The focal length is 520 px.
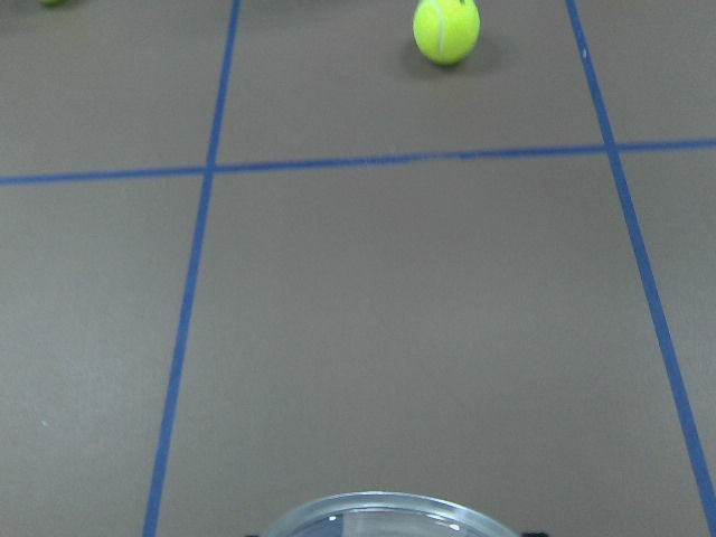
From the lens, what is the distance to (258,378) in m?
0.445

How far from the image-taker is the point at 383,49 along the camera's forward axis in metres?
0.648

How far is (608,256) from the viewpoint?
18.05 inches

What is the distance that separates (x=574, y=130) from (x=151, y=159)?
0.456 metres

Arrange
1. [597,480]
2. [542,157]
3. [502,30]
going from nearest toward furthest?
[597,480] → [542,157] → [502,30]

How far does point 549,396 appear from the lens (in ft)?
1.346

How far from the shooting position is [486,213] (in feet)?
1.622

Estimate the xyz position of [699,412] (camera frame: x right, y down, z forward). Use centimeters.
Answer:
(25.6, 10.6, 38.7)

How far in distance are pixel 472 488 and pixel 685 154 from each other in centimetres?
36.9

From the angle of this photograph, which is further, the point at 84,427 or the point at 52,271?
the point at 52,271

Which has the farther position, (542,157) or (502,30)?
(502,30)

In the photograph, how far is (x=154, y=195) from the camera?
1.855 feet

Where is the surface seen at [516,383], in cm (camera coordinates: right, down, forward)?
(12.8, 9.1, 41.9)

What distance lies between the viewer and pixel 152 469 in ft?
1.363

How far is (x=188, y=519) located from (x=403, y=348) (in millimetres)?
214

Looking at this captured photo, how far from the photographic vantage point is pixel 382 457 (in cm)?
40.3

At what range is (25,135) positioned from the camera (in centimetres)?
63.4

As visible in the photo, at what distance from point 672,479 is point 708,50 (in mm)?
451

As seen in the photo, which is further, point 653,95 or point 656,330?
point 653,95

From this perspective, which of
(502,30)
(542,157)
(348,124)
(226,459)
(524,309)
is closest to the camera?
(226,459)

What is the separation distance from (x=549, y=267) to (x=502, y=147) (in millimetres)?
139

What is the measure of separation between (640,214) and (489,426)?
23.9 cm

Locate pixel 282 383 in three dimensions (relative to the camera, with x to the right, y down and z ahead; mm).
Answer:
(-64, 96, 442)
